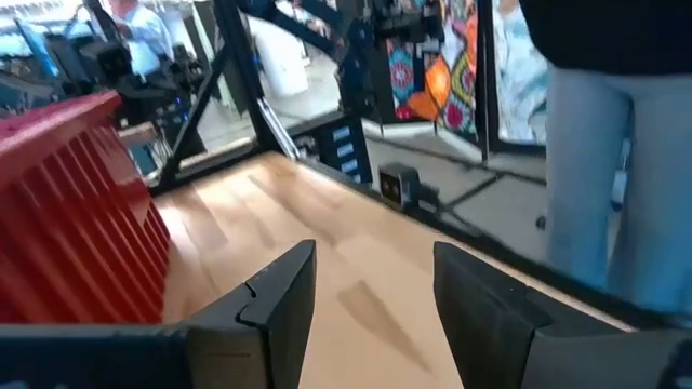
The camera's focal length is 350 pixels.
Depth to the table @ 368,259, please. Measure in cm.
About 36.7 centimeters from the camera.
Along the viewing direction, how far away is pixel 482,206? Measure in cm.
Roughly 192.2 centimeters.
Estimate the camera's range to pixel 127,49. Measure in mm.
About 584 millimeters from the camera.
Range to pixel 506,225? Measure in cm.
I'd say 172.8 centimeters.
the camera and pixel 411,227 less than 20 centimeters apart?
No.
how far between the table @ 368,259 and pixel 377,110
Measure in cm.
Around 319.8 centimeters, point to point.
